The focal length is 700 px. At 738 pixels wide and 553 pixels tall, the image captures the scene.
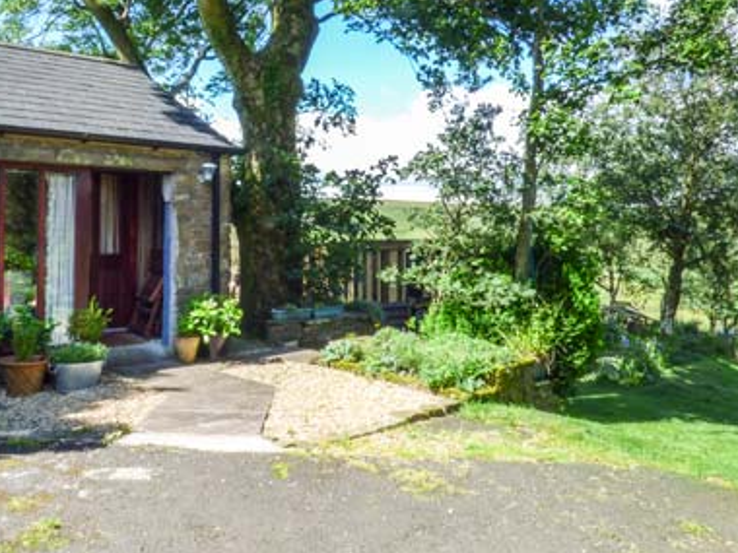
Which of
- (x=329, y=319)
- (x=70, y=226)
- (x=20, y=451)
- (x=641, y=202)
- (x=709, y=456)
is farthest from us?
(x=641, y=202)

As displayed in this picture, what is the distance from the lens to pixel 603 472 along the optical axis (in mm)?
6036

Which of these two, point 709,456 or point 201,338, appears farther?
point 201,338

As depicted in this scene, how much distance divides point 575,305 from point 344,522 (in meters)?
6.27

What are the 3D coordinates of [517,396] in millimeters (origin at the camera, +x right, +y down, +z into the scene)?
(1746, 1411, 8727)

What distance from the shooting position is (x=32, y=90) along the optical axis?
30.5 ft

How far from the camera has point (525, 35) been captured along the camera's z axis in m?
9.93

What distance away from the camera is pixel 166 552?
4064 mm

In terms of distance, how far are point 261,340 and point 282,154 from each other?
10.3ft

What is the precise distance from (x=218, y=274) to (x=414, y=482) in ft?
19.7

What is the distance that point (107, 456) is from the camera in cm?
572

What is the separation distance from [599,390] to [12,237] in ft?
32.6

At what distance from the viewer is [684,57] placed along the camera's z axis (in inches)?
359

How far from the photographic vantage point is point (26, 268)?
29.4ft

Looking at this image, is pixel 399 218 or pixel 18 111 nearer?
pixel 18 111

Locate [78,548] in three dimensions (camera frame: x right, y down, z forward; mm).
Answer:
(-1661, 1544, 4037)

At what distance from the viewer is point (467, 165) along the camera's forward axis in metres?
10.2

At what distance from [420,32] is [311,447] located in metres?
6.61

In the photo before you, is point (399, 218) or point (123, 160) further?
point (399, 218)

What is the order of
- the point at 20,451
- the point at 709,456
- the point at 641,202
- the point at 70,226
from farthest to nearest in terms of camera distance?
the point at 641,202, the point at 70,226, the point at 709,456, the point at 20,451

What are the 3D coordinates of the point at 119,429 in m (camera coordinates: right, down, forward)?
(-2.31, 1.41, 6.47)

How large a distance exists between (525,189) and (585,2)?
2.54m

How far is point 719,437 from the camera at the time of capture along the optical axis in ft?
30.5
